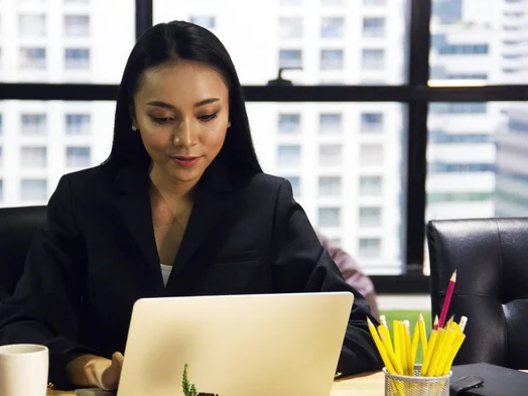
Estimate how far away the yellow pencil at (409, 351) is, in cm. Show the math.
Opposite edges: (407, 320), (411, 375)
Real size parallel to the image plane: about 7.4 cm
Apparent size = sqrt((411 - 407)^2 + (375 - 320)^2) = 55 px
Focal length: about 1500 px
Distance from the camera = focal length * real size / apparent size = 1500 * 7.4 / 55 = 201.8 cm
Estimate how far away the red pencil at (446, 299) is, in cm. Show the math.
Opposite edges: (456, 270), (438, 328)
Real size parallel to the image plane: about 8.1 cm
Apparent size = sqrt((456 - 438)^2 + (328 - 270)^2) = 61 px
Distance from the camera = focal length * real size / apparent size = 1500 * 8.1 / 61 = 199.2 cm
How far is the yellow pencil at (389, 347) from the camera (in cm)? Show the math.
Opposite edges: (380, 325), (399, 374)
Real size parallel to the image plane: about 7.1 cm
Apparent size = sqrt((399 - 380)^2 + (374 - 325)^2) = 53 px
Distance from the camera = focal length * real size / apparent size = 1500 * 7.1 / 53 = 200.9 cm
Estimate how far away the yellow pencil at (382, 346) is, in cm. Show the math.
Opposite edges: (370, 319), (394, 374)
Real size parallel to the image plane: about 8.0 cm
Apparent size = sqrt((394 - 370)^2 + (374 - 319)^2) = 60 px
Distance from the camera = focal length * real size / apparent size = 1500 * 8.0 / 60 = 200.0 cm
